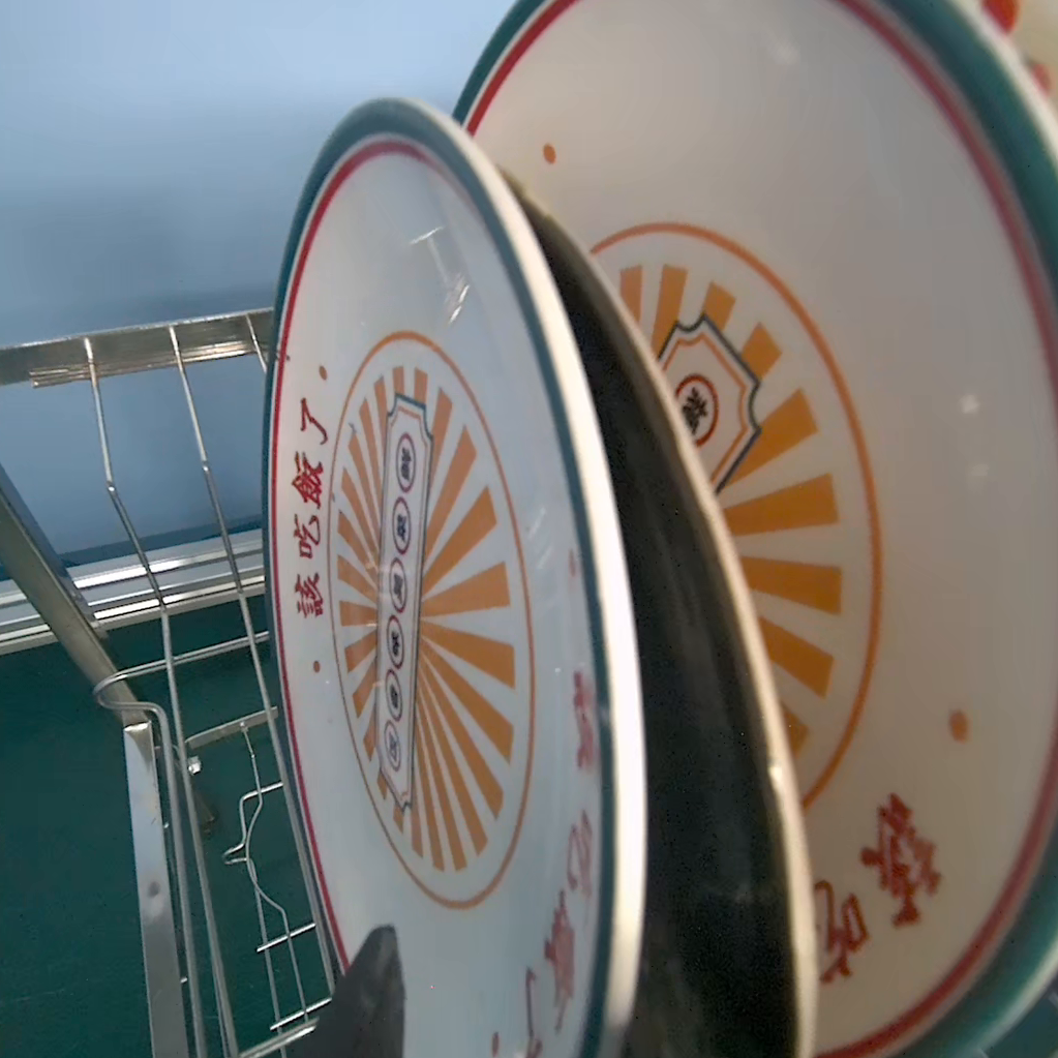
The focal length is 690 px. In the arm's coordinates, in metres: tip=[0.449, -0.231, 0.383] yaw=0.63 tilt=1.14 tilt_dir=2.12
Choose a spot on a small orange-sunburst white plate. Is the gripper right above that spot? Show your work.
Small orange-sunburst white plate: pixel (433, 551)
Spot straight below the gripper: (523, 928)
Error right in the image ≈ -0.017 m
Error up in the image ≈ 0.061 m
Image right, in the arm's axes = (cos(yaw), sin(yaw)) = (cos(0.63), sin(0.63)) = (0.808, 0.589)
Image up, in the arm's axes = (-sin(yaw), cos(yaw)) = (-0.589, 0.808)
Move = error right × image right + error up × image up = -0.017 × (0.808, 0.589) + 0.061 × (-0.589, 0.808) = (-0.050, 0.039) m
Target = tip + move = (0.449, -0.231) + (-0.050, 0.039) = (0.399, -0.192) m
Length of the move = √((-0.050)² + 0.039²) = 0.063 m
Lined up (within 0.02 m)? 0.063 ≥ 0.02, so no
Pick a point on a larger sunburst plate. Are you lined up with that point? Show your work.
Larger sunburst plate: pixel (830, 401)
Spot straight below the gripper: (523, 928)
Error right in the image ≈ 0.035 m
Error up in the image ≈ 0.055 m
Image right, in the arm's axes = (cos(yaw), sin(yaw)) = (cos(0.63), sin(0.63)) = (0.808, 0.589)
Image up, in the arm's axes = (-sin(yaw), cos(yaw)) = (-0.589, 0.808)
Move = error right × image right + error up × image up = 0.035 × (0.808, 0.589) + 0.055 × (-0.589, 0.808) = (-0.004, 0.065) m
Target = tip + move = (0.449, -0.231) + (-0.004, 0.065) = (0.445, -0.166) m
Length of the move = √((-0.004)² + 0.065²) = 0.065 m
Lined up (within 0.02 m)? 0.065 ≥ 0.02, so no
